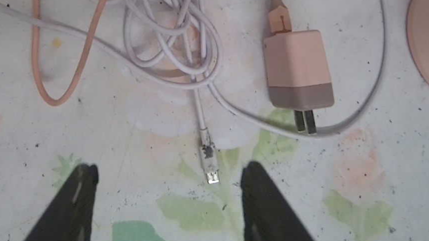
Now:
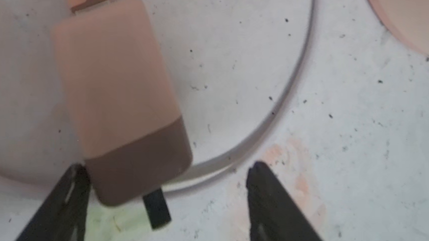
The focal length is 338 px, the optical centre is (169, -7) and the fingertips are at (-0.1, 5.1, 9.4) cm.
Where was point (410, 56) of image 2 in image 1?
out of view
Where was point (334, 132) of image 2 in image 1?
[392, 131]
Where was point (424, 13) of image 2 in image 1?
out of view
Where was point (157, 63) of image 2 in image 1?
[324, 58]
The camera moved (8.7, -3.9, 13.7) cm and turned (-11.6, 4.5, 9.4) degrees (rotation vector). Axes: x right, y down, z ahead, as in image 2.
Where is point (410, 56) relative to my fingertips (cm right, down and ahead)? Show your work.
Same point in image 1: out of view, so can't triangulate
Estimated depth ≈ 15.3 cm
Right of the camera ≈ 10.9 cm
Down from the camera ≈ 2.7 cm
From the fingertips = (right, down, depth) - fingertips = (10.9, 2.7, 15.3) - (-0.1, 5.1, 9.4) = (11.0, -2.4, 5.9) cm
If I closed now, would that point be between the fingertips? no
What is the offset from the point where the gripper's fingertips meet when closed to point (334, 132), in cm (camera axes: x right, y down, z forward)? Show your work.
Same point in image 1: (392, 131)
Lens distortion: small
Without the rotation = (392, 131) rotated by (11.6, -4.5, -9.4) degrees = (359, 20)
Shift in y = 20 - 132 = -112 px
Pixels from centre = 20 - (-7) = 27 px
Depth = (focal length · move down - pixels from centre · move ahead) / shift = (338 · (-3.9) - 27 · 13.7) / (-112) = (-1318.2 - 369.9) / (-112) = -1688.1 / (-112) = 15.1 cm
Right of the camera ≈ 7.4 cm
Down from the camera ≈ 5.8 cm
From the fingertips = (right, down, depth) - fingertips = (7.4, 5.8, 15.1) - (-0.1, 5.1, 9.4) = (7.5, 0.7, 5.7) cm
If I closed now, would that point be between the fingertips? no
